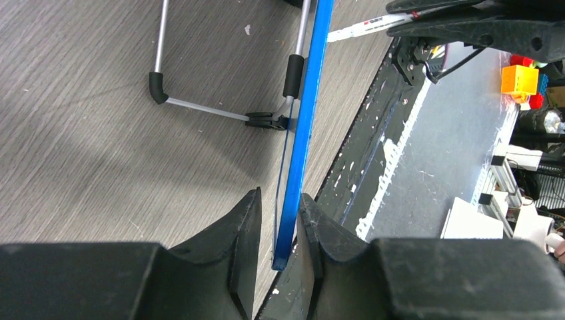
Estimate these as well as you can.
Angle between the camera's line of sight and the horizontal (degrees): 53°
